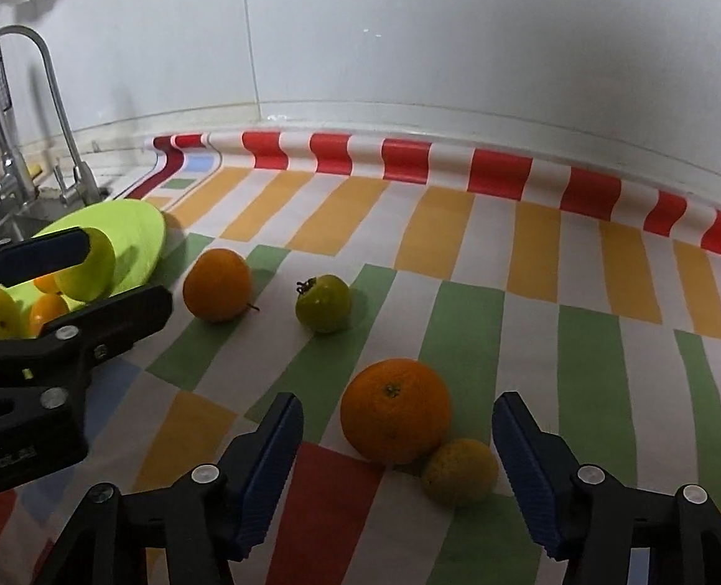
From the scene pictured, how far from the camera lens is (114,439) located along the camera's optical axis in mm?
152

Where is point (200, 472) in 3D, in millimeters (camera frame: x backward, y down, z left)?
(-72, 39, 36)

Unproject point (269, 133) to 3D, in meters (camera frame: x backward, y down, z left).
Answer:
(-0.317, -0.142, 0.084)

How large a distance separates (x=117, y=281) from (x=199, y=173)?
7.16 inches

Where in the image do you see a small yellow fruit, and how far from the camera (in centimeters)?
(459, 472), 11.6 centimeters

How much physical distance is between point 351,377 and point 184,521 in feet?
0.398

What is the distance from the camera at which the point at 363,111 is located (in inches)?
11.80

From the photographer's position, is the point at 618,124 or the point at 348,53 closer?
the point at 618,124

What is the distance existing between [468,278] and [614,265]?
4.25 inches

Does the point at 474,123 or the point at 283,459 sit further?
the point at 474,123

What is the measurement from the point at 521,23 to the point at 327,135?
179mm

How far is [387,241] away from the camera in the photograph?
24.9 centimetres

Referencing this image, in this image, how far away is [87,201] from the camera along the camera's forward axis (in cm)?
36.7

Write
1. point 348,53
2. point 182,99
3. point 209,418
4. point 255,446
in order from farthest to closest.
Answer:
point 182,99
point 348,53
point 209,418
point 255,446

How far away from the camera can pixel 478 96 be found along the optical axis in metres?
0.258

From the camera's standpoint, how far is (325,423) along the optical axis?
6.21 inches

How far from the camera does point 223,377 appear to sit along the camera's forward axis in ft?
0.586

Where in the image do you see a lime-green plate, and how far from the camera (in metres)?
(137,235), 0.260 metres

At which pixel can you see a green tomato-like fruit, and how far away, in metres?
(322, 304), 0.182 metres

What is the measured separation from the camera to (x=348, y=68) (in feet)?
0.912

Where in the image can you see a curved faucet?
(0,110)
